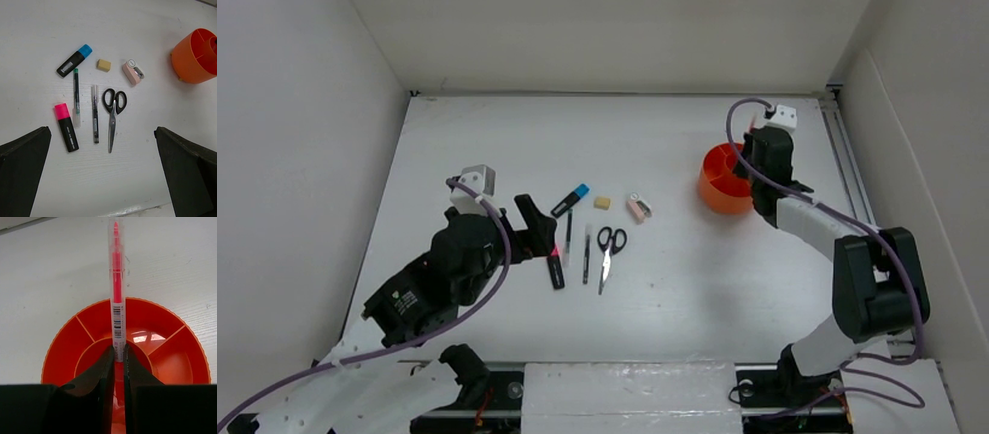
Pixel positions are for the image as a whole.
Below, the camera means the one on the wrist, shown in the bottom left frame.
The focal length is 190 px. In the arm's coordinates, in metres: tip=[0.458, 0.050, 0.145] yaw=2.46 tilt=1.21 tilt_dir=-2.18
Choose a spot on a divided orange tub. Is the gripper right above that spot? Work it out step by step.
Divided orange tub: pixel (63, 347)
Spot straight below the gripper: (120, 349)
Offset right in the image ≈ -0.065 m
Offset up in the image ≈ 0.010 m
Image right, in the arm's axes = (cos(yaw), sin(yaw)) = (cos(2.46), sin(2.46)) = (-0.777, 0.630)
Image up, in the arm's axes = (-sin(yaw), cos(yaw)) = (-0.630, -0.777)
Move = offset right × image right + offset up × image up = -0.065 × (-0.777, 0.630) + 0.010 × (-0.630, -0.777) = (0.044, -0.049) m
New position = tip + move = (0.458, 0.050) + (0.044, -0.049) = (0.502, 0.001) m
Distance to move = √(0.044² + (-0.049)²) = 0.066 m
Lined up (within 0.02 m)? 0.066 ≥ 0.02, so no
